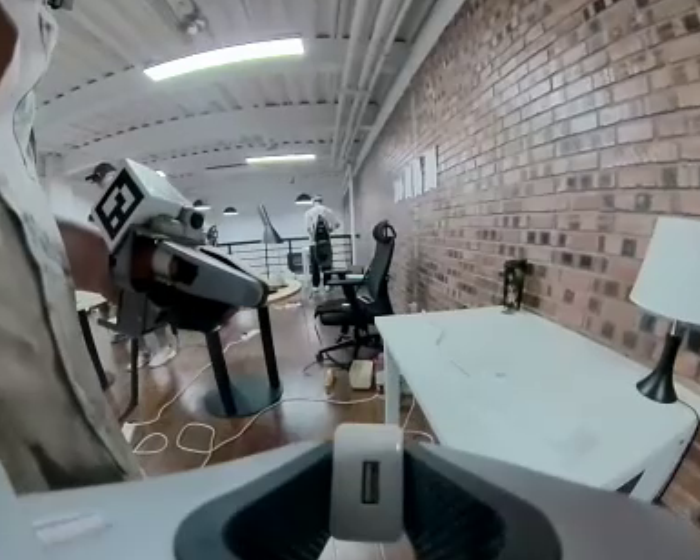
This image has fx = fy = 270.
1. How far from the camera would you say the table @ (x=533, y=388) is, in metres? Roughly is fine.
0.5
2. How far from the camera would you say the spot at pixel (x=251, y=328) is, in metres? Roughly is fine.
3.1
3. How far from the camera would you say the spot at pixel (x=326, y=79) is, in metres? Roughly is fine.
3.1
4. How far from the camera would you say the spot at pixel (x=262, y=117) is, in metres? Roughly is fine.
4.0
